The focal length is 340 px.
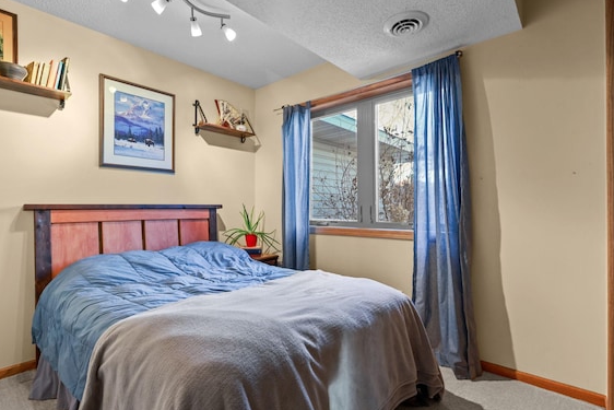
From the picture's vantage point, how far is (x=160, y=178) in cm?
309

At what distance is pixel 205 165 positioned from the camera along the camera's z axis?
348cm

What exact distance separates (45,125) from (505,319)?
3.57 m

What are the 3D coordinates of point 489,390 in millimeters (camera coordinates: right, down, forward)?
(1145, 1167, 2148)

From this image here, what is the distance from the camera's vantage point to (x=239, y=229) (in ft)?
12.4

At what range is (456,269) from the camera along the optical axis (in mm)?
2376

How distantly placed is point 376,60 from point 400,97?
1.36ft

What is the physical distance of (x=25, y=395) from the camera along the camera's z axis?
6.43 ft

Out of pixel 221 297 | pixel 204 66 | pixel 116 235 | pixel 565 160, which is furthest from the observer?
pixel 204 66

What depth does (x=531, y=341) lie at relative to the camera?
2250mm

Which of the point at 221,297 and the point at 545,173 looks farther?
the point at 545,173

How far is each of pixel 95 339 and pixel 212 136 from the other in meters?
2.53

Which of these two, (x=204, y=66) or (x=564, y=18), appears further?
(x=204, y=66)

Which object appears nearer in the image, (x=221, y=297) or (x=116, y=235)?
(x=221, y=297)

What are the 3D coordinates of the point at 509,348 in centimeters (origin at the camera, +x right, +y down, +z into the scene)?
(137, 97, 233)

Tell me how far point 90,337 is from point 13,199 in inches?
59.7

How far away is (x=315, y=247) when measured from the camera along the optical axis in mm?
3399

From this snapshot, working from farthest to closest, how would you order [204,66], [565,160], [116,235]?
[204,66] → [116,235] → [565,160]

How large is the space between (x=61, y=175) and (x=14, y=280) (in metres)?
0.81

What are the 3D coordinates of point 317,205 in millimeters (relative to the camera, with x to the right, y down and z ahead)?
(103, 2, 3527)

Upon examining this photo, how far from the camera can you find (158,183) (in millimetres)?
3075

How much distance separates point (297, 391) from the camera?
114cm

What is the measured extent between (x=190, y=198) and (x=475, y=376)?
2.80m
